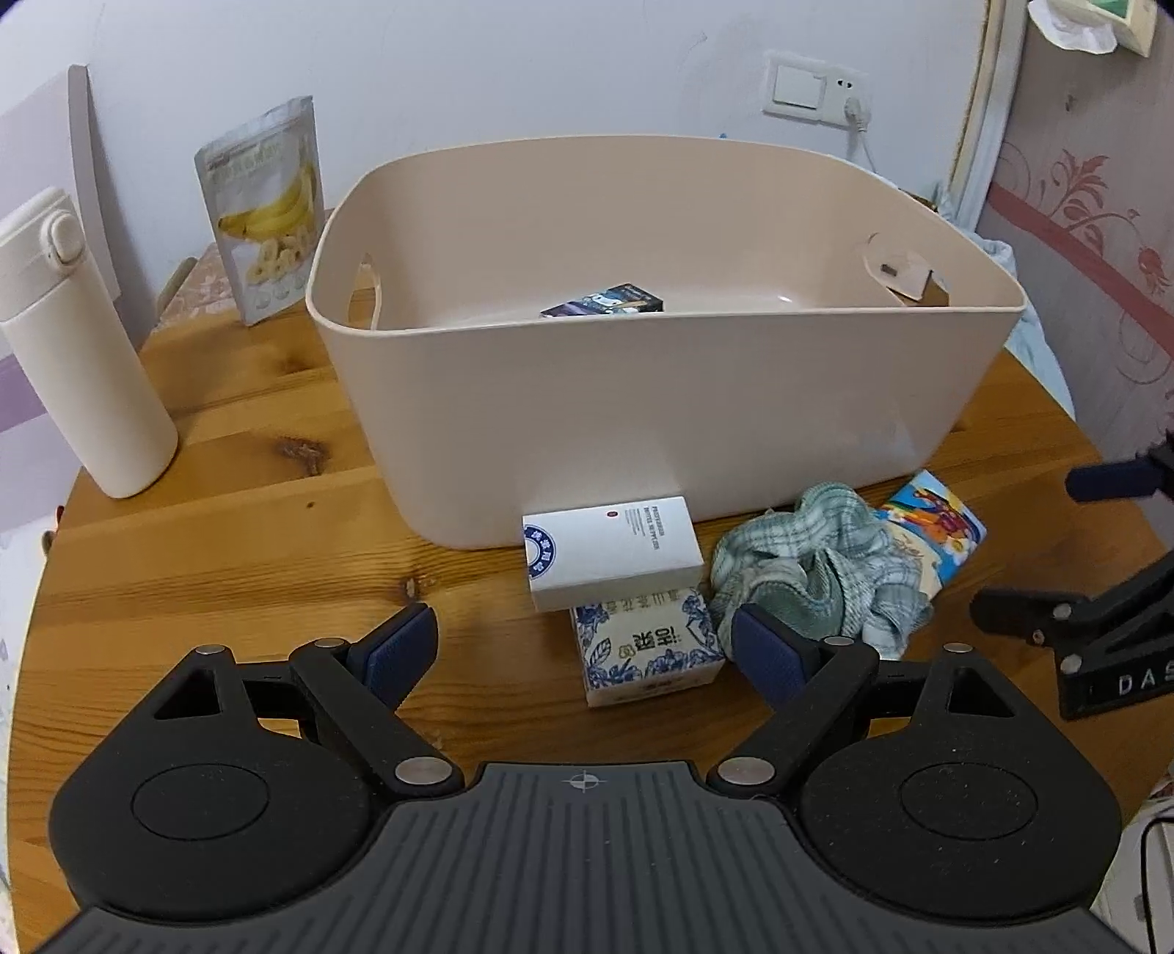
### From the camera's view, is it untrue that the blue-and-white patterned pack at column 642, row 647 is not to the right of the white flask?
yes

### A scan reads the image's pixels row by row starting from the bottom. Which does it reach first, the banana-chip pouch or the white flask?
the white flask

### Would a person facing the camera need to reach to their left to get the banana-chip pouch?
no

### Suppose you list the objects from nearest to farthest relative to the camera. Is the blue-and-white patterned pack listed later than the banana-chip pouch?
no

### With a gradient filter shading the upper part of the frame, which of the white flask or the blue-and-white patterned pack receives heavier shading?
the white flask

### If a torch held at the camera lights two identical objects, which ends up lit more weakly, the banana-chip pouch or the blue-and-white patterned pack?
the banana-chip pouch

